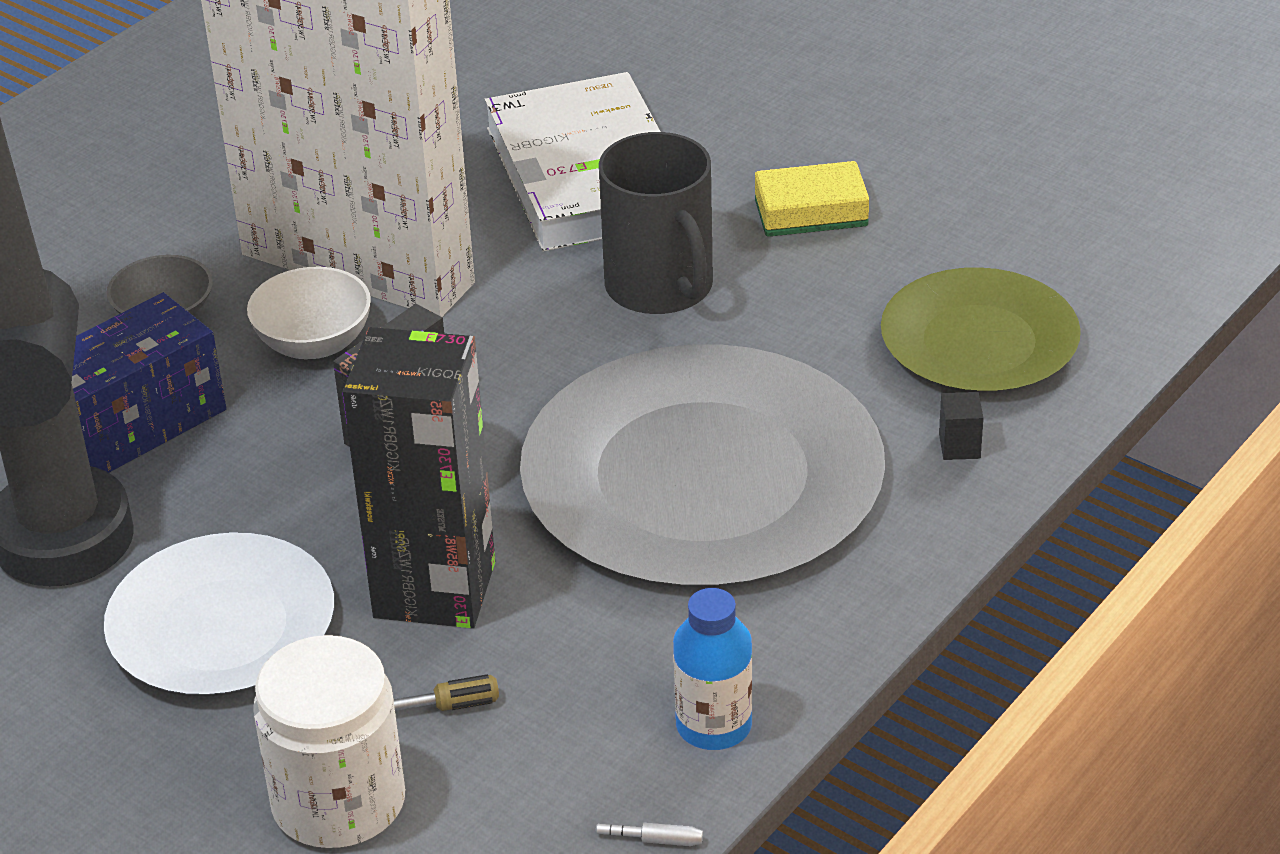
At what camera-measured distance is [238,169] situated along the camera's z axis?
2093 mm

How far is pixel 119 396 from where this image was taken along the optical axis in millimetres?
1922

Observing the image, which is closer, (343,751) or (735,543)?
(343,751)

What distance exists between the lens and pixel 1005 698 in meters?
2.700

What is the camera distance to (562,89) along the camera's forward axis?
2.271m

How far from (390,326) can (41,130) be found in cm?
52.7

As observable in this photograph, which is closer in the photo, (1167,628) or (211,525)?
(1167,628)

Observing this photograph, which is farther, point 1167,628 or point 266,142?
point 266,142

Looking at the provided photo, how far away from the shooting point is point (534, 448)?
193.8 centimetres

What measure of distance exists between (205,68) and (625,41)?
37.9 cm

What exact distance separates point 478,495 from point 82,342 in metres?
0.358

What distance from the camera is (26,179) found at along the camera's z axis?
7.371ft

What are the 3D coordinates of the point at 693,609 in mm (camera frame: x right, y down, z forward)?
(34, 116, 1670)

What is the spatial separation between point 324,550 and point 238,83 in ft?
1.290

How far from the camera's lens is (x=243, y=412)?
2002 mm

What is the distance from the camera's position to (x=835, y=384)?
6.501 ft

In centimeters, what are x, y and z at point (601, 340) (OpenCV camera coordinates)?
(-3.0, -6.7, 205.5)
